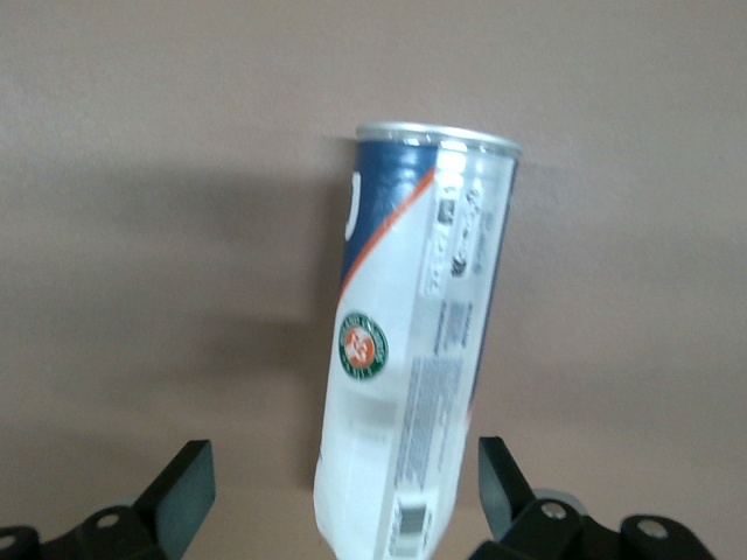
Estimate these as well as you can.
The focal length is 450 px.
the round logo left/right from fingers (centimetres; count right as positive) = +0.6
the can left/right from fingers (centimetres; use signs: + is right) = +2.4
range to the round logo (centimetres) = 19.5
the can approach-axis distance ahead of gripper (centimetres) = 2.9
